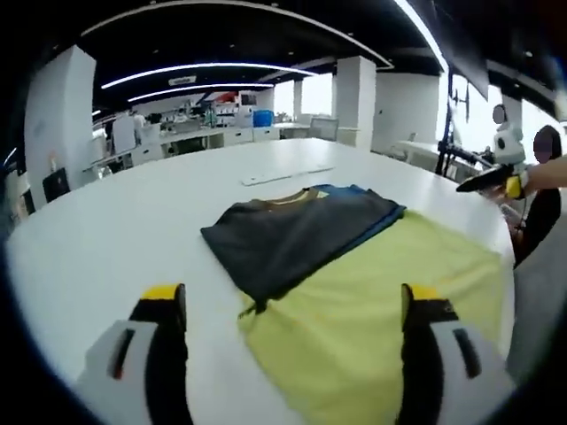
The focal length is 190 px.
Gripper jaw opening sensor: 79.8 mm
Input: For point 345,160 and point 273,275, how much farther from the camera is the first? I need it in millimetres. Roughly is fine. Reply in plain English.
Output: Depth-wise, point 345,160 exceeds point 273,275 by 489 mm.
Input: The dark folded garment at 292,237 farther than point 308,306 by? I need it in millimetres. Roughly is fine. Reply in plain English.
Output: The distance from the camera to the dark folded garment at 292,237 exceeds that to point 308,306 by 85 mm.
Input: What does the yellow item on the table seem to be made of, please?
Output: It seems to be made of soft fabric.
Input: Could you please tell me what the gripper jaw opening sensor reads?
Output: It reads 79.8 mm.
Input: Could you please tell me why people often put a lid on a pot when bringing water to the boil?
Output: A lid keeps heat in, so the water boils sooner.
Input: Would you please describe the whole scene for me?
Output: A pile of dark, blue and yellow cloth items lies on a large white table, with a gripper's two jaws visible at the bottom. Behind the table is an office-like room with desks, pillars, windows and strip lights on a dark ceiling. At the right, someone's arm reaches in beside a handheld device.
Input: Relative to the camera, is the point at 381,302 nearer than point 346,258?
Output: yes
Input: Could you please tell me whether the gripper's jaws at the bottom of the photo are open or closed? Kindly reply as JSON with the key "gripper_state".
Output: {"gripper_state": "open"}
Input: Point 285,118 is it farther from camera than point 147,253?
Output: yes
